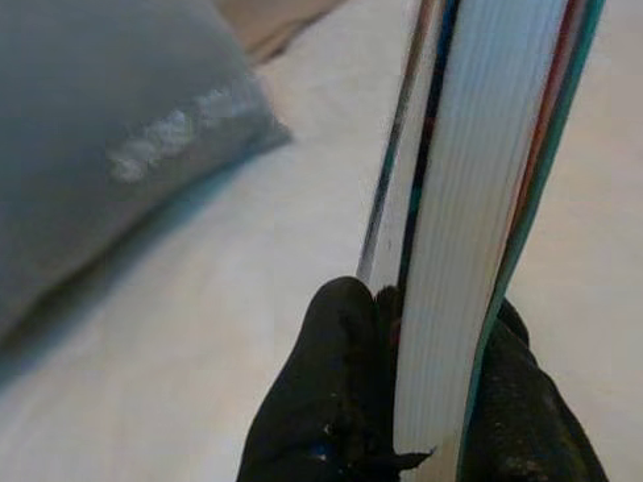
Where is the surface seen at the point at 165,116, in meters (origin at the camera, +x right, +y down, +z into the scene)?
(-0.100, -0.080, 0.355)

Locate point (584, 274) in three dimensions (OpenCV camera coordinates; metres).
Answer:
(0.160, 0.021, 0.313)

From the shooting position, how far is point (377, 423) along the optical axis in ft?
0.206

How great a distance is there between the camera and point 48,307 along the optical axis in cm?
36.4

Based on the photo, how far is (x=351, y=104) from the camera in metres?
0.520

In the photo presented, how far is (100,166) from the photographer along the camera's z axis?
322 mm

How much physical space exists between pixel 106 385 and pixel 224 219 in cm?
14.9

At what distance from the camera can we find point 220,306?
342mm

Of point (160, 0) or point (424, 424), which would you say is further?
point (160, 0)

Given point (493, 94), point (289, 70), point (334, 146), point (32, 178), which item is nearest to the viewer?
point (493, 94)

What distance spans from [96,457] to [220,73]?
10.40 inches

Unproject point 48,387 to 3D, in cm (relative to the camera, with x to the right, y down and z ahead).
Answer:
(-15.8, 8.6, 31.7)

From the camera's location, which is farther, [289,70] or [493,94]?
[289,70]

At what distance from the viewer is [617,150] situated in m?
0.401

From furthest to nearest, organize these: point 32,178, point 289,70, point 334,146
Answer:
1. point 289,70
2. point 334,146
3. point 32,178

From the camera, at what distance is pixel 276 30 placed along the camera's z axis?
66.5cm

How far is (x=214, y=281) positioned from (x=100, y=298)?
76 millimetres

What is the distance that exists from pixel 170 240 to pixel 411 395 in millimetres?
358

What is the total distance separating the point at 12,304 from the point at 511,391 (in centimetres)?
30.1

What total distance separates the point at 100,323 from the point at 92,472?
0.339 feet

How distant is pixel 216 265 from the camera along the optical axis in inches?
14.65

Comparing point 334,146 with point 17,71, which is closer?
point 17,71

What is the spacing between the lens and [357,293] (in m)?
0.086
